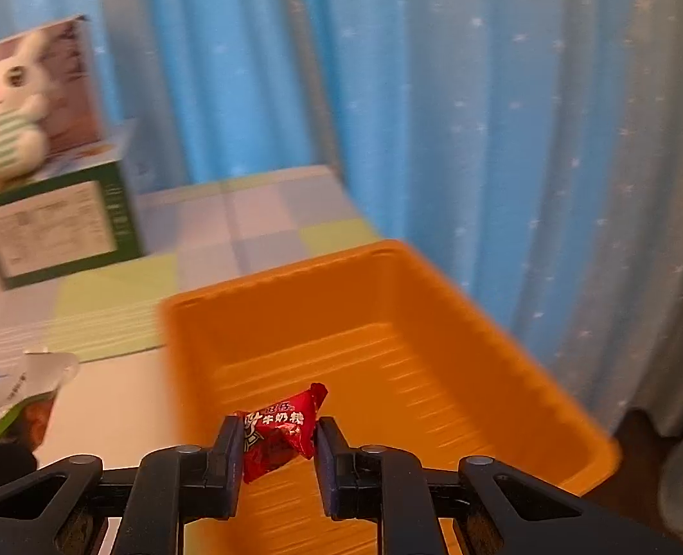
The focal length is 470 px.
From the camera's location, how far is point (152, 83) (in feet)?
2.25

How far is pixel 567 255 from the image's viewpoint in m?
0.95

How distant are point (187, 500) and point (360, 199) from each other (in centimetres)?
83.0

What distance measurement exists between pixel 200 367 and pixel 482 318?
21.2cm

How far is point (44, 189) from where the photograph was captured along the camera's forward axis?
1.553 ft

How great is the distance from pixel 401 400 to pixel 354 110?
22.79 inches

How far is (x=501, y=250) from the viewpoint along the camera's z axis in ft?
3.09

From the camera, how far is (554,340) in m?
1.09

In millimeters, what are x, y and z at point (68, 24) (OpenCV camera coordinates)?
(-344, -346, 500)

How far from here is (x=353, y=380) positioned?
37.3 centimetres

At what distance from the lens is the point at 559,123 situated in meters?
0.80

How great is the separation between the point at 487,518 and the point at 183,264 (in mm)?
506

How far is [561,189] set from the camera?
87.3cm

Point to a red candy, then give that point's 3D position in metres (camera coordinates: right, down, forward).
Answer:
(279,431), at (-0.017, 0.044, 0.134)

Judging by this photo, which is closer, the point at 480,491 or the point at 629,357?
the point at 480,491

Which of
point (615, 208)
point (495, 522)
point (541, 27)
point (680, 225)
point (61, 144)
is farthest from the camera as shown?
point (615, 208)

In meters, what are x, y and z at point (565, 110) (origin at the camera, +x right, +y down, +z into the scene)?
(0.417, -0.307, 0.784)

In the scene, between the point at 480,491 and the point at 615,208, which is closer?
the point at 480,491
